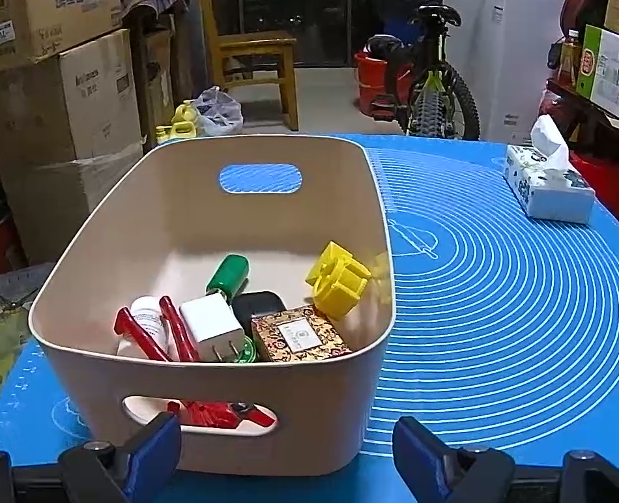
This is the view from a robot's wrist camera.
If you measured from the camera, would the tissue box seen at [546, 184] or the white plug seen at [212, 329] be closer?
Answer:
The white plug
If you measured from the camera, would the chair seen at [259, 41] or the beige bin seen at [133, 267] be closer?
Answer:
The beige bin
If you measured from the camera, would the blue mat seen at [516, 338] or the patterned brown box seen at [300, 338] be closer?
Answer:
The patterned brown box
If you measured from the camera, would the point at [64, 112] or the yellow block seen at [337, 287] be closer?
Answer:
The yellow block seen at [337, 287]
